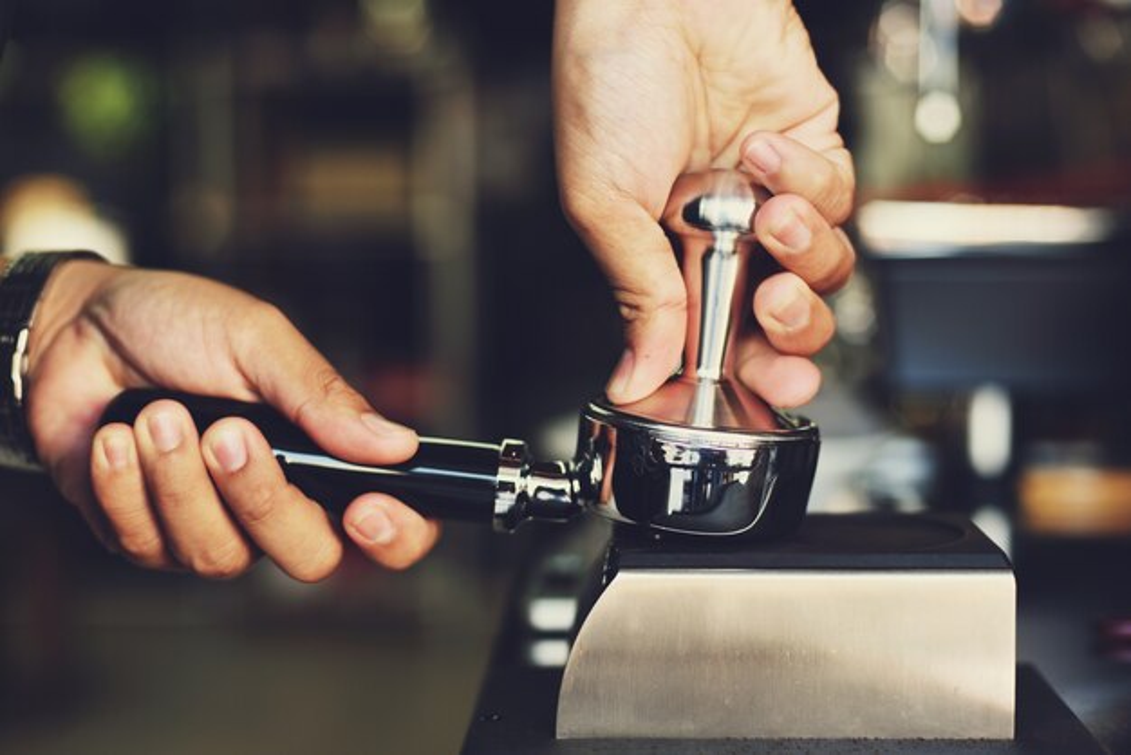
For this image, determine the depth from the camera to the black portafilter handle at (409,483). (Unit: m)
0.64 m.

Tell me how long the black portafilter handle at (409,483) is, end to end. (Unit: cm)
14 cm.

